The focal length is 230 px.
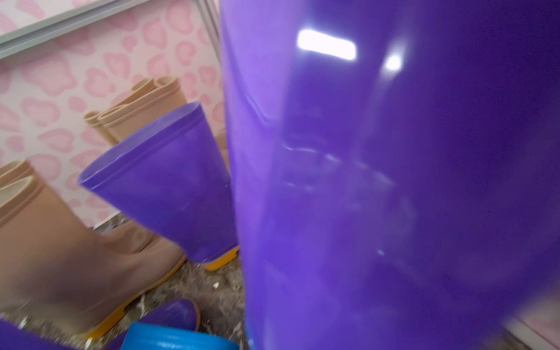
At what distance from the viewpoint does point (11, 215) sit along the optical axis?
0.930ft

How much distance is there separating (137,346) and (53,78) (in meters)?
0.553

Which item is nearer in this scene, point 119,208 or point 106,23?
point 119,208

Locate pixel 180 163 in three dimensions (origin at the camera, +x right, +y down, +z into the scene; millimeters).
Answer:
(-141, -15, 329)

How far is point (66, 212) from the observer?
350 millimetres

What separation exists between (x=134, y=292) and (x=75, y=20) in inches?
20.52

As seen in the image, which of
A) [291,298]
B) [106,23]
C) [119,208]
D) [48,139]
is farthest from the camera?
[48,139]

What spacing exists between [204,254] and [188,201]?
123 millimetres

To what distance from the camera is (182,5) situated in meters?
0.573

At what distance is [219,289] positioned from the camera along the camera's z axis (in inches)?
17.09

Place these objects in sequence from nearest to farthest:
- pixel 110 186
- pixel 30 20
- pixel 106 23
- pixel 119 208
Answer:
pixel 110 186
pixel 119 208
pixel 30 20
pixel 106 23

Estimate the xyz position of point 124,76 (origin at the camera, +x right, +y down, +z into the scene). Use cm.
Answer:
(-39.2, -23.1, 57.9)

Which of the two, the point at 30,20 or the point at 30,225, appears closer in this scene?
the point at 30,225

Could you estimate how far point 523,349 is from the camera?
0.963ft

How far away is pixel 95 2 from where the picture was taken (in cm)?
46.5

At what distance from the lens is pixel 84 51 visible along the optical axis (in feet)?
1.695

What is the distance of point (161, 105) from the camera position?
1.401 ft

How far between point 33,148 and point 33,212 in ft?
1.208

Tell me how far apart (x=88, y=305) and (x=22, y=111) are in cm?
43.3

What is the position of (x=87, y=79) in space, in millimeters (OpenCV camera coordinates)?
(-455, -211, 542)

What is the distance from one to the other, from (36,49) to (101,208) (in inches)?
15.90

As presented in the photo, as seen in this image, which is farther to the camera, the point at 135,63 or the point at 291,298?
the point at 135,63

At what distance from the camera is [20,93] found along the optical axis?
1.614ft
